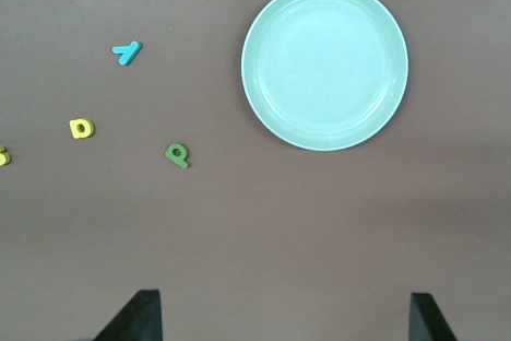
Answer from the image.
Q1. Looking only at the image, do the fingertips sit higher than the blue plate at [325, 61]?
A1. no

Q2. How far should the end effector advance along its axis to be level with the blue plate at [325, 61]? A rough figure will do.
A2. 0.37 m

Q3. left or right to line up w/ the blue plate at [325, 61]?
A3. right

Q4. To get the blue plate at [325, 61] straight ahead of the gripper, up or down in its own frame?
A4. up

